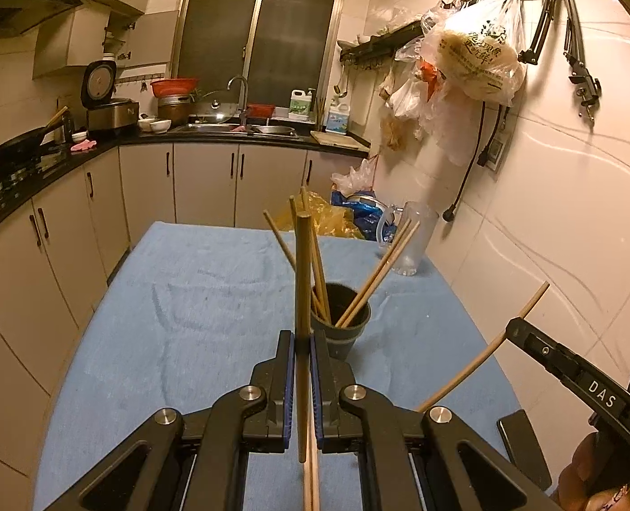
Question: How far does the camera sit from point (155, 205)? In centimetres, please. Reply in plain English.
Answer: In this image, the depth of point (155, 205) is roughly 143.1cm.

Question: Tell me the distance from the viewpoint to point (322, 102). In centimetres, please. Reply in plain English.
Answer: From where the picture was taken, point (322, 102) is about 171.3cm away.

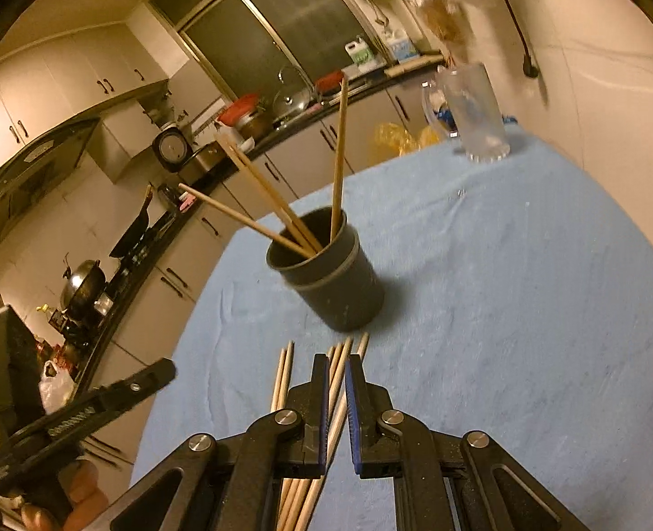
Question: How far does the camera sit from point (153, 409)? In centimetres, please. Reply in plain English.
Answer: In this image, the depth of point (153, 409) is roughly 35.2cm.

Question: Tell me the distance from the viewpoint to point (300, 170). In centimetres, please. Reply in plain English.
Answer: From where the picture was taken, point (300, 170) is about 150.2cm away.

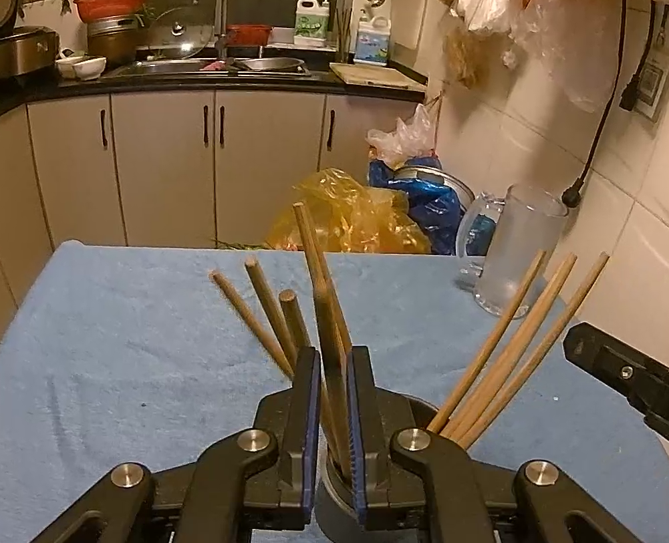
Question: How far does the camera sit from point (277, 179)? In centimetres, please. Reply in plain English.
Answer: In this image, the depth of point (277, 179) is roughly 143.2cm.

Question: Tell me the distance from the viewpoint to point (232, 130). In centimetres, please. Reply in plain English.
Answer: From where the picture was taken, point (232, 130) is about 129.3cm away.

